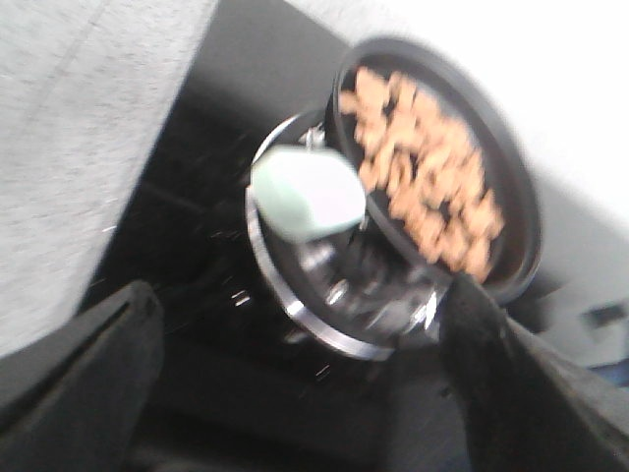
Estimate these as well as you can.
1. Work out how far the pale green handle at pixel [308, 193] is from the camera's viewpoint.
16.2cm
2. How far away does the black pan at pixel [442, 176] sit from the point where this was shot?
29.7cm
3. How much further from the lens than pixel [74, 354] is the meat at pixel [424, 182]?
21.4cm
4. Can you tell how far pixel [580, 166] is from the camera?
60.9cm
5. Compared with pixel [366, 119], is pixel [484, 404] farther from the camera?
nope
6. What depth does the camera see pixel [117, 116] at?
27.8cm
